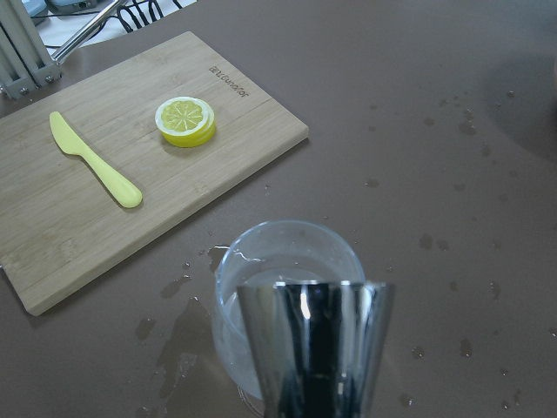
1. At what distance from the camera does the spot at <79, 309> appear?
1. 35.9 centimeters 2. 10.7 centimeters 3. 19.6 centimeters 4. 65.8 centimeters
1.
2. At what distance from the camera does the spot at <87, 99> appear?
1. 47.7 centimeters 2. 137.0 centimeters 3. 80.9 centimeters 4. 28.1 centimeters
1.
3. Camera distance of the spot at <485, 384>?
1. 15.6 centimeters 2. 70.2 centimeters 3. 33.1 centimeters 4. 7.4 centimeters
3.
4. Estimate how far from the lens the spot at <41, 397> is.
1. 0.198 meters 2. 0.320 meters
2.
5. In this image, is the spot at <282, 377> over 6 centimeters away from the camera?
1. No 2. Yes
2.
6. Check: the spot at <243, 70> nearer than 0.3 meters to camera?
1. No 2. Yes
1.
